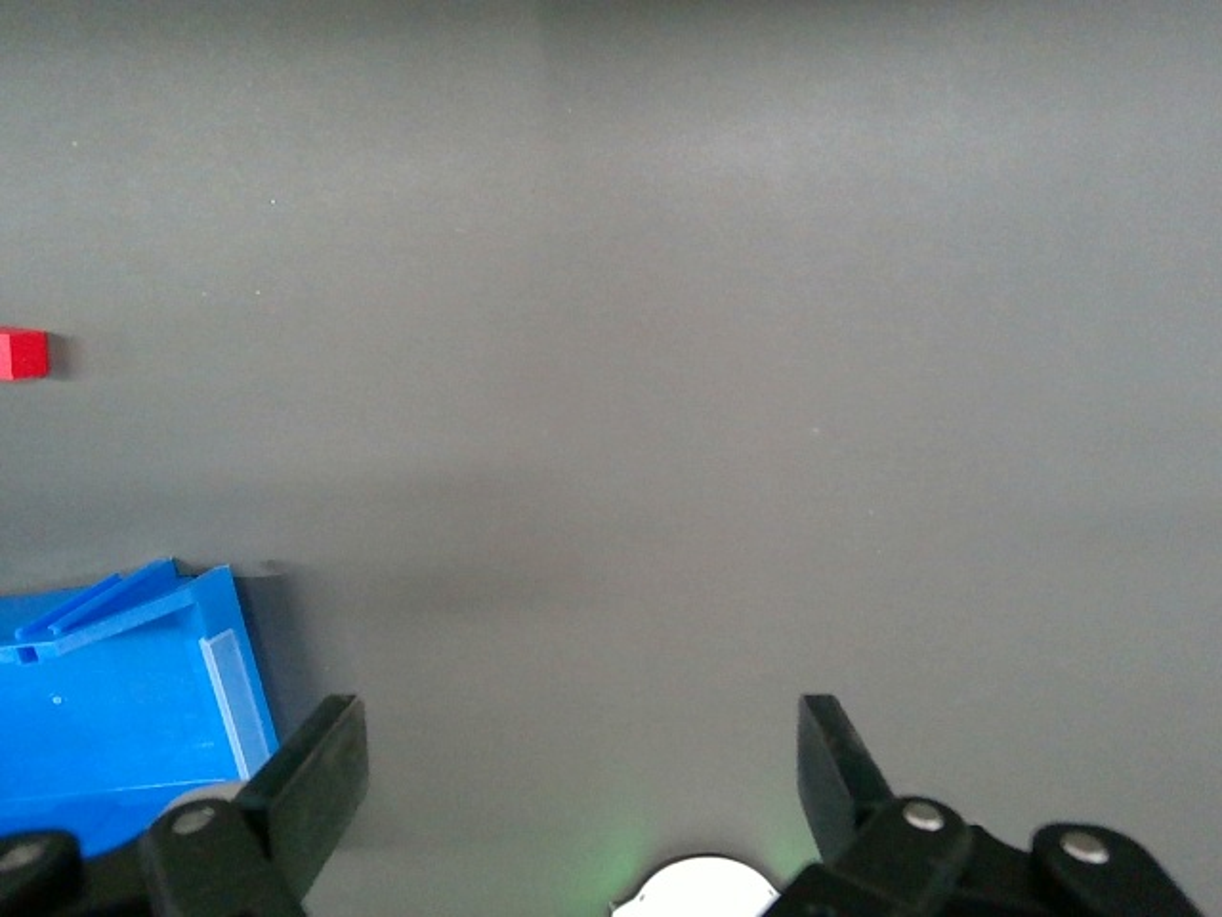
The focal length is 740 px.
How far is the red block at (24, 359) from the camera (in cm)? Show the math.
Real size ≈ 3.8 cm
Endpoints: (24, 329), (24, 379)
Apparent size = 379 − 329 = 50 px
Distance = focal length × real size ÷ apparent size = 740 × 3.8 ÷ 50 = 56.2 cm
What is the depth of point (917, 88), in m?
0.530
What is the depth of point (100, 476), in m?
0.612
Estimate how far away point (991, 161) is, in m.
0.543
